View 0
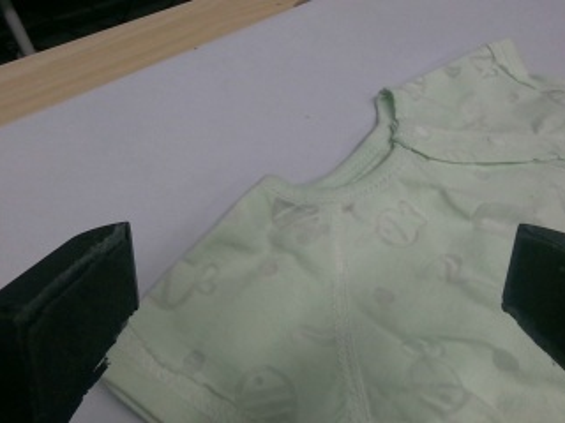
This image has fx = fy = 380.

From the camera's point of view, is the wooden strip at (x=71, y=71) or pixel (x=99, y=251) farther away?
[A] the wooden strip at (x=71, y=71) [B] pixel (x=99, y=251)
A

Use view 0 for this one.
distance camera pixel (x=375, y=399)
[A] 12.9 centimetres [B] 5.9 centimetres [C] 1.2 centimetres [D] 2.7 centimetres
A

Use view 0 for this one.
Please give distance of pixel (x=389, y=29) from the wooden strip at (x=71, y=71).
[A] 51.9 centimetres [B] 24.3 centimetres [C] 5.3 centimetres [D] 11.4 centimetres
B

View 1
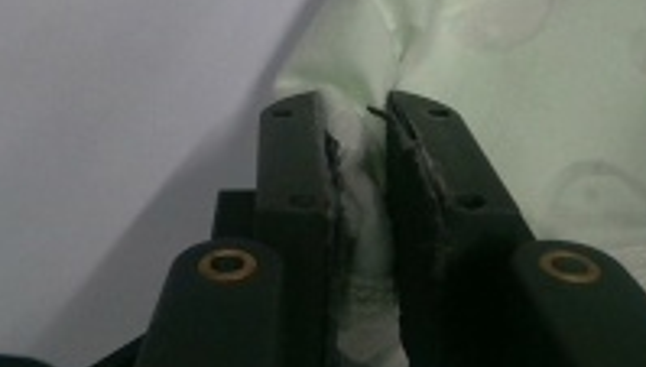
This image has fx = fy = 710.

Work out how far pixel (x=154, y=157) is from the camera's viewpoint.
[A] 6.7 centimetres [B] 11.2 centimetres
B

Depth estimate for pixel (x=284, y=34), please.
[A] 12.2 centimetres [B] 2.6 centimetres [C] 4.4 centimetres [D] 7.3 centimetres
A

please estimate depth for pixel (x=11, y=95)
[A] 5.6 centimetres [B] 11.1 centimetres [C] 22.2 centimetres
B

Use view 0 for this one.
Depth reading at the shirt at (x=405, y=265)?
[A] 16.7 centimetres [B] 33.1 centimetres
A

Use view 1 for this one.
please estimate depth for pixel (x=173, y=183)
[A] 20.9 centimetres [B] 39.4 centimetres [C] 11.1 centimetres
C

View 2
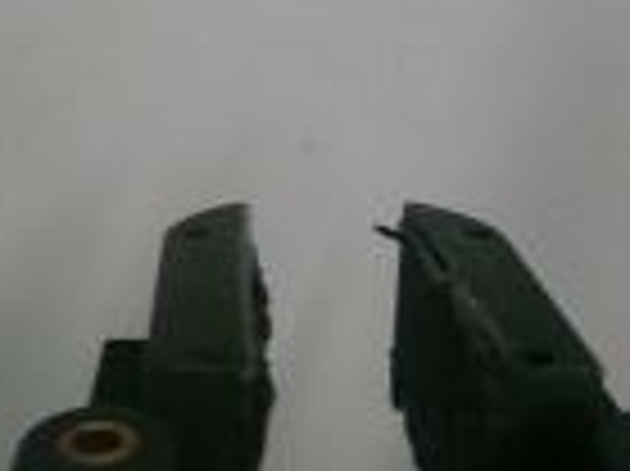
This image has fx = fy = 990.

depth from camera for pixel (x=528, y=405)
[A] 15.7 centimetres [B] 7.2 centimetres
B

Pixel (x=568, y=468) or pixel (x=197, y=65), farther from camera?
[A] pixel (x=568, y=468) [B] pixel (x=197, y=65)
B

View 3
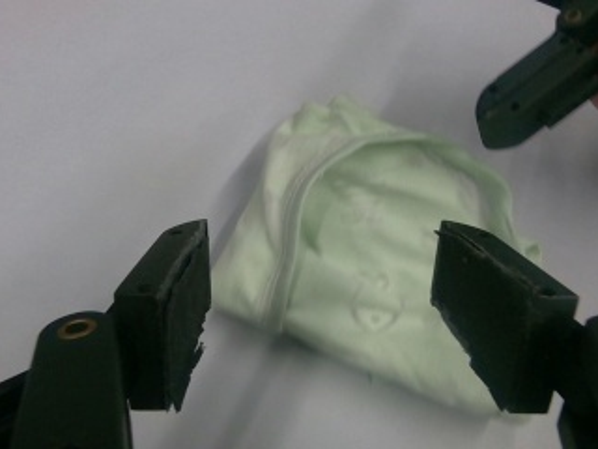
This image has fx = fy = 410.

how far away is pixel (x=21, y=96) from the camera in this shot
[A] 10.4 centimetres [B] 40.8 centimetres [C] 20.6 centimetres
C

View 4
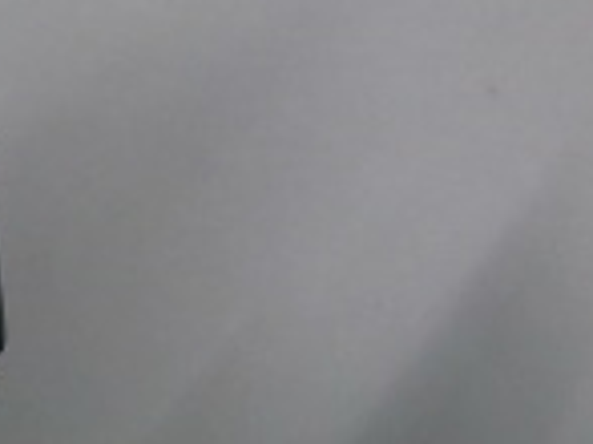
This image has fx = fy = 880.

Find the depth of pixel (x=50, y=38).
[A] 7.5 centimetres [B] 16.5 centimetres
B

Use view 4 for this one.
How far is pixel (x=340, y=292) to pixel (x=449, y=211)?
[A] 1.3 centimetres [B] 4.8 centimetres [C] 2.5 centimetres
C

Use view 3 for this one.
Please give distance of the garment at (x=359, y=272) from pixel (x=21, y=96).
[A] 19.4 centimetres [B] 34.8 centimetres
A

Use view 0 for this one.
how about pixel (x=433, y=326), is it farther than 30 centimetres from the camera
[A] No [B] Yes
A

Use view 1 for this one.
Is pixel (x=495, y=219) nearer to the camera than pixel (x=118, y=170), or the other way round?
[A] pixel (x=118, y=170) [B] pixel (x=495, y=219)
B

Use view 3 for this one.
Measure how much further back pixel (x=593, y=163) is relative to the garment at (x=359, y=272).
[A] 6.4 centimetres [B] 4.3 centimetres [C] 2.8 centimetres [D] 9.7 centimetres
D

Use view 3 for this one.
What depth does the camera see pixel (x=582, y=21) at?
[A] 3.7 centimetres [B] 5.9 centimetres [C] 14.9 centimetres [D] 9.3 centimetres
C

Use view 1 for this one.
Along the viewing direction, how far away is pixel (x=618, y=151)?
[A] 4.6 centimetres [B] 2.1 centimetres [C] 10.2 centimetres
C

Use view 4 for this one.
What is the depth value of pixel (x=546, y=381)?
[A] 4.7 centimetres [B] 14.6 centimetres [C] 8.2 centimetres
B

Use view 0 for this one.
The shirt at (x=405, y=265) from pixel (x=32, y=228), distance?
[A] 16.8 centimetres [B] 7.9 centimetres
A

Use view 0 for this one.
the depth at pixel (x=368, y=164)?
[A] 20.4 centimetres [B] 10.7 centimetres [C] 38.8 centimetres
A

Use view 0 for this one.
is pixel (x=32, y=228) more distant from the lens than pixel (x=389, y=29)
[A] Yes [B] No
B

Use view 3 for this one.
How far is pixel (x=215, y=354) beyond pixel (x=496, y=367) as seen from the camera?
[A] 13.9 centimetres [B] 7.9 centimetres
B

